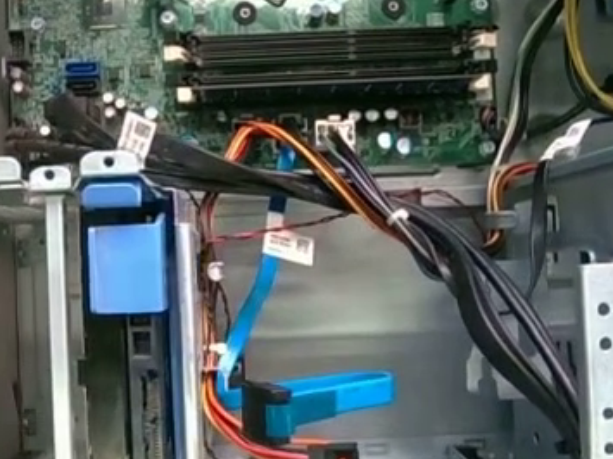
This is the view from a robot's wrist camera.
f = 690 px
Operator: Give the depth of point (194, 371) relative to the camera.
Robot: 209 mm
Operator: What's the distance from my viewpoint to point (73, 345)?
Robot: 203 mm
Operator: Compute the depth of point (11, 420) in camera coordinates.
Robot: 313 mm
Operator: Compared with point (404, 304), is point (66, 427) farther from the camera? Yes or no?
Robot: No
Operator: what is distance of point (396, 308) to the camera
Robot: 365 mm
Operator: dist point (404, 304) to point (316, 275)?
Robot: 49 mm
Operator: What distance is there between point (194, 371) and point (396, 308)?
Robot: 176 mm
